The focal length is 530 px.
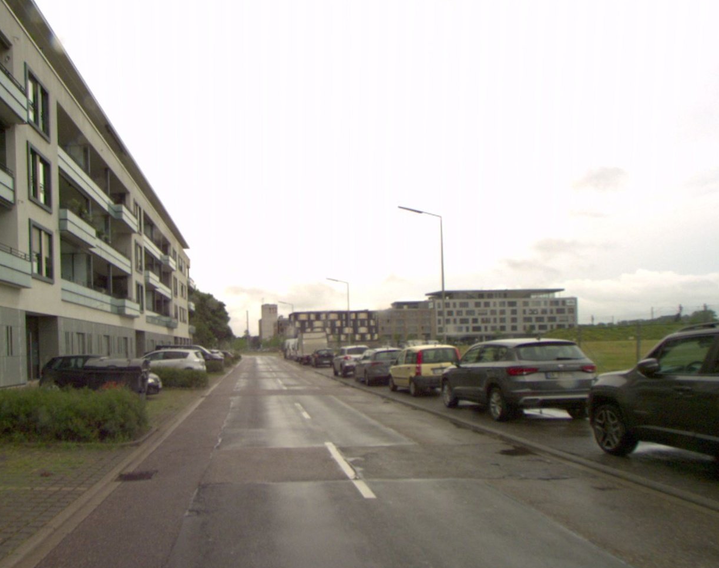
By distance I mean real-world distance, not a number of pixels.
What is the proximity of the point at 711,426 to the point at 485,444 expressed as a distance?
3.82 m

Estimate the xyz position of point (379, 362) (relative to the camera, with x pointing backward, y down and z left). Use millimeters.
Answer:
(-21224, 3104, -559)

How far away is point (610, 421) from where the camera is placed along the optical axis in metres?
7.80

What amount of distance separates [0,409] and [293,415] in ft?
21.7

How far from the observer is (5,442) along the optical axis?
803cm

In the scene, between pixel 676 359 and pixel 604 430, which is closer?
pixel 676 359

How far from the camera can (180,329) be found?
219 feet

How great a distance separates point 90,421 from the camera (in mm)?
8261

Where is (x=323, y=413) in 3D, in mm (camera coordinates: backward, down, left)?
(-13450, 3314, 1017)

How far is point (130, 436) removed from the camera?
27.8ft

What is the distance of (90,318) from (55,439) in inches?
954

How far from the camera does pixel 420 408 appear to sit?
14392mm

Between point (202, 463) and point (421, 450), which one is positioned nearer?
point (202, 463)

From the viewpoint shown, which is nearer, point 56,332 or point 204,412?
point 204,412

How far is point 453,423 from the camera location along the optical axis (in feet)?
38.2

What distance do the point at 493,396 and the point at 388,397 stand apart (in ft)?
23.5

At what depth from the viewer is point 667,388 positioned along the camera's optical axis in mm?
6798

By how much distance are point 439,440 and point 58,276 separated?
22.8m

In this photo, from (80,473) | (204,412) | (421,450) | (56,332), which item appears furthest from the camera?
(56,332)

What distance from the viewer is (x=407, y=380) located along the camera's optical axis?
16.7 meters

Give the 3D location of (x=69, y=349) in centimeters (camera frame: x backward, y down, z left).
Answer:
(-2598, 336, 1561)

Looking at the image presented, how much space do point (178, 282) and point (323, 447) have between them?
63.0 m

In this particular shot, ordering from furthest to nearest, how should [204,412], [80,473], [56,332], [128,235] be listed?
[128,235], [56,332], [204,412], [80,473]
